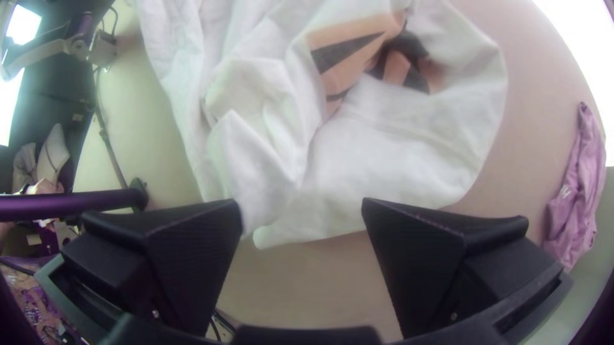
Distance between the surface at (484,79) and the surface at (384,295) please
0.251 m.

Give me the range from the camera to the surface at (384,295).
0.186 m.

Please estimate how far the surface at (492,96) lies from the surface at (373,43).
0.136 m.

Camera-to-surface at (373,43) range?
0.164 m.

